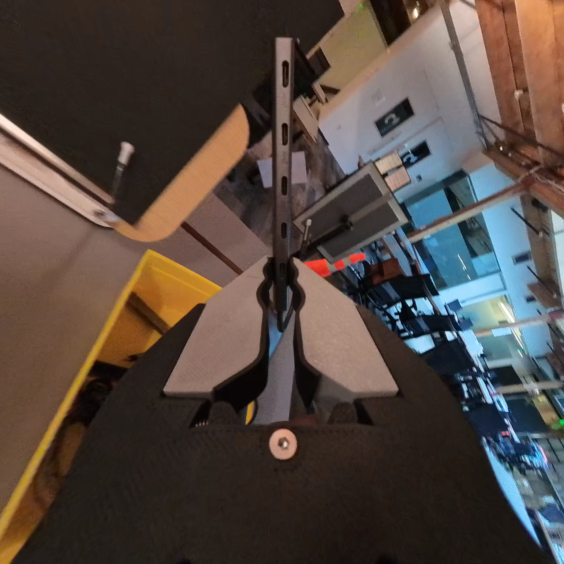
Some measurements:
> Quick check: how far is the spot at pixel (209, 164) from the spot at pixel (439, 312) (centimetres)? Answer in JSON.
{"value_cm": 379}
> Guess how far the spot at pixel (241, 192) is from the lens. I need it in centimetres. Answer in JSON.
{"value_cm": 216}
> Who is nearer to the camera, the spot at pixel (439, 312) or the spot at pixel (479, 25)? Answer in JSON.
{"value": "spot at pixel (439, 312)"}
> So how far is the spot at pixel (121, 45) from the spot at pixel (241, 192) (centimetres)? Answer in JSON.
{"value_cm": 201}
> Work out how far the spot at pixel (251, 215) is from the camera's viewpoint. I need it in centimetres. Answer in JSON.
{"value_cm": 216}
